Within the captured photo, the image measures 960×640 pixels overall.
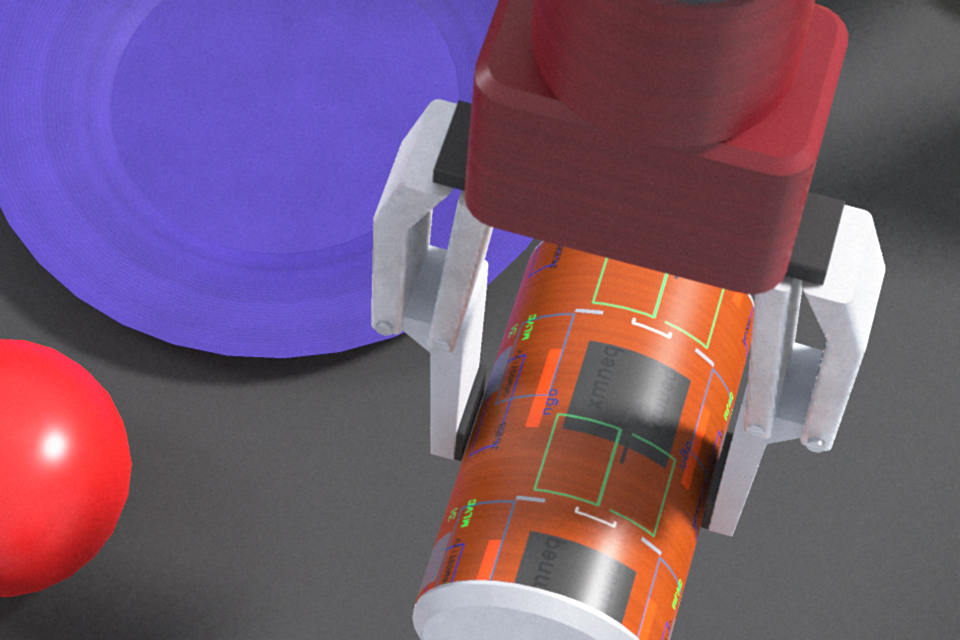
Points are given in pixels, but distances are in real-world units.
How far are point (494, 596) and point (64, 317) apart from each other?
0.319 metres

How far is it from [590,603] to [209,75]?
375 millimetres

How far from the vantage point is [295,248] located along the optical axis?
3.138 feet

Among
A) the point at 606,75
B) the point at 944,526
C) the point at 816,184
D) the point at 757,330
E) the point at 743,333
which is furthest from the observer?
the point at 816,184

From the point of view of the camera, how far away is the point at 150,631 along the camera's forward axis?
89.7cm

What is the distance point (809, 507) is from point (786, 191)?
1.204 ft

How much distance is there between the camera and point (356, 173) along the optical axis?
970mm

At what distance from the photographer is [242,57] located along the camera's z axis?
0.991 metres

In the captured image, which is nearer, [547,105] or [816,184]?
[547,105]

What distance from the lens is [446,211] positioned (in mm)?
958

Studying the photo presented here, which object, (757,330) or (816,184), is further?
(816,184)

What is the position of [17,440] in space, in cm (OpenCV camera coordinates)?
(-14.5, 3.8, 84.5)

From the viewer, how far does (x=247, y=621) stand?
899mm

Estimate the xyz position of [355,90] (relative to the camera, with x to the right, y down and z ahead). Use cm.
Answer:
(-4.5, -8.4, 98.5)

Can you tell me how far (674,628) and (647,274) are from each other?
21.0cm

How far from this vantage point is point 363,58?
3.252ft

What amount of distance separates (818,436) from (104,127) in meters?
0.398

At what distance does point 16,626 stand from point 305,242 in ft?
0.556

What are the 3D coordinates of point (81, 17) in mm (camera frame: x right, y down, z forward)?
(-146, -111, 991)

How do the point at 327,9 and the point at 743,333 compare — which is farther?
the point at 327,9

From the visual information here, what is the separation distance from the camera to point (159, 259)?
0.948 meters

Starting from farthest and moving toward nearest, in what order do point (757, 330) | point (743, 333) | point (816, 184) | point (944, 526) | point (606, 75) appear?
1. point (816, 184)
2. point (944, 526)
3. point (743, 333)
4. point (757, 330)
5. point (606, 75)

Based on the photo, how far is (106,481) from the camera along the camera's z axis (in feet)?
2.829
